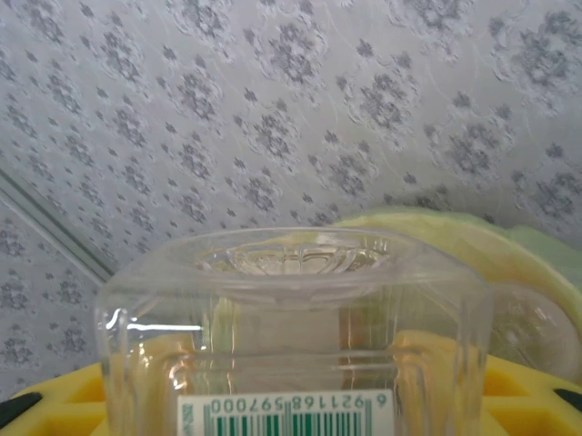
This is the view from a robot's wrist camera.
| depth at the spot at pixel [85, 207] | 579 millimetres |
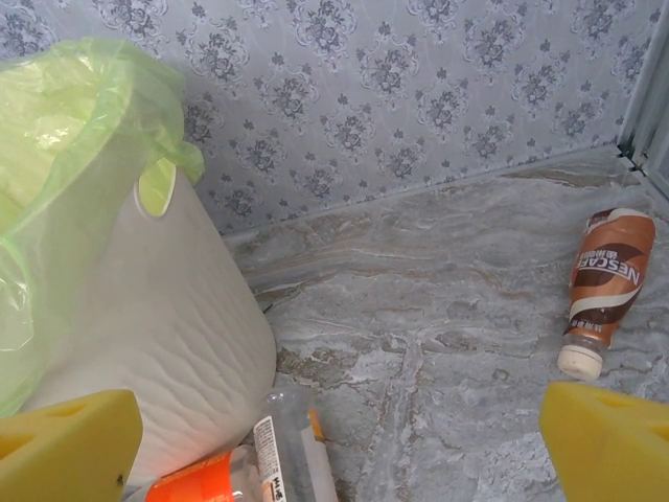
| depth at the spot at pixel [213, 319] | 304 millimetres |
